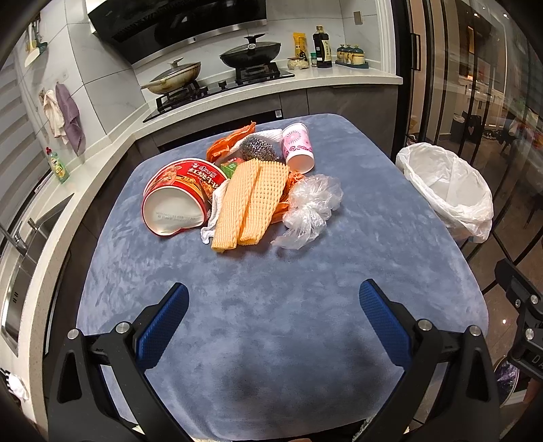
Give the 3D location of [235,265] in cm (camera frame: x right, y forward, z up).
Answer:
(-5.0, 27.7, -6.0)

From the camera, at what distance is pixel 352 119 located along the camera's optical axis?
884 mm

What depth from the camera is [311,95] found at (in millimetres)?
780

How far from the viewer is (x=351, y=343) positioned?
0.607 ft

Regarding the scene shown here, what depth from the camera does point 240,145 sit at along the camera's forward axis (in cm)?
37.0

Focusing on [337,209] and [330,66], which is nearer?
[337,209]

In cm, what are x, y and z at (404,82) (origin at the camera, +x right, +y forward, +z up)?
(68.1, 73.9, 71.1)

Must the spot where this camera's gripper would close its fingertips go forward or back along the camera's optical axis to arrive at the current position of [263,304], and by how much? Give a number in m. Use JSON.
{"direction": "forward", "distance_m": 0.103}

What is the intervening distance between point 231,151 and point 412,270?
37.6cm

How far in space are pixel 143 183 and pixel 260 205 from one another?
0.400 metres

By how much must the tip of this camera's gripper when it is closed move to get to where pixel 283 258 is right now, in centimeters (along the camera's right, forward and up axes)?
(1.5, 14.1, -1.5)

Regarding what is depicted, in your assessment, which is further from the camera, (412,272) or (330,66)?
(330,66)

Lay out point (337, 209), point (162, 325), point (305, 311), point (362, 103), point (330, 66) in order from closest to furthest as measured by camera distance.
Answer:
point (162, 325)
point (305, 311)
point (337, 209)
point (362, 103)
point (330, 66)

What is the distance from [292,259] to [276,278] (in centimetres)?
3.4

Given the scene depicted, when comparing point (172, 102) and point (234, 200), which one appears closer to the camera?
point (234, 200)

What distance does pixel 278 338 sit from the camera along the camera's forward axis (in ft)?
0.669

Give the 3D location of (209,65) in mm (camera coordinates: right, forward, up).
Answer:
(-398, 1019, 989)

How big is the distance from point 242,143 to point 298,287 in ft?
0.876

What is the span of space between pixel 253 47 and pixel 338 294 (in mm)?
1003

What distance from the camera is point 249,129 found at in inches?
16.77

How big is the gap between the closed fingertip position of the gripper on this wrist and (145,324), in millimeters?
82

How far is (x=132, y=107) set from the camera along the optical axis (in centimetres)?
92.1

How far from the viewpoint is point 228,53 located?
0.747 meters

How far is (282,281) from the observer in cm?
25.1

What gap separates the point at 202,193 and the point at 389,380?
345 millimetres

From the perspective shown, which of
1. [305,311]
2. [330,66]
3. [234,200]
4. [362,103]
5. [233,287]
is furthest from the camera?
[330,66]

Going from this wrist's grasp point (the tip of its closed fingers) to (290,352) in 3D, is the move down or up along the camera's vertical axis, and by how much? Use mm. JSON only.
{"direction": "down", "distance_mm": 106}
